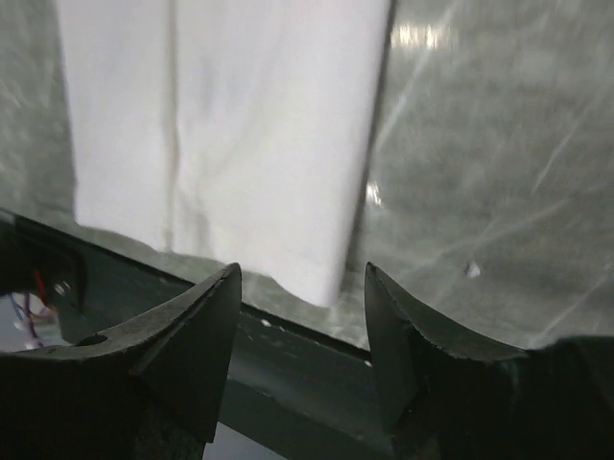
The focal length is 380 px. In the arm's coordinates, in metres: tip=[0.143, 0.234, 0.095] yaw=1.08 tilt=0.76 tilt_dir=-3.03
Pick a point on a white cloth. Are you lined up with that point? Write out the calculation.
White cloth: pixel (273, 88)
Going straight down, the gripper lands at: (374, 226)
Gap right in the image ≈ -0.063 m
Gap up in the image ≈ 0.077 m
Image right, in the arm's axes = (cos(yaw), sin(yaw)) = (cos(1.08), sin(1.08)) = (0.471, 0.882)
Image up, in the arm's axes = (-sin(yaw), cos(yaw)) = (-0.882, 0.471)
Move = gap right × image right + gap up × image up = -0.063 × (0.471, 0.882) + 0.077 × (-0.882, 0.471) = (-0.098, -0.019) m
Target = tip + move = (0.143, 0.234) + (-0.098, -0.019) = (0.045, 0.215) m
Distance to move = √((-0.098)² + (-0.019)²) = 0.100 m
Lined up (within 0.02 m)? 0.100 ≥ 0.02, so no
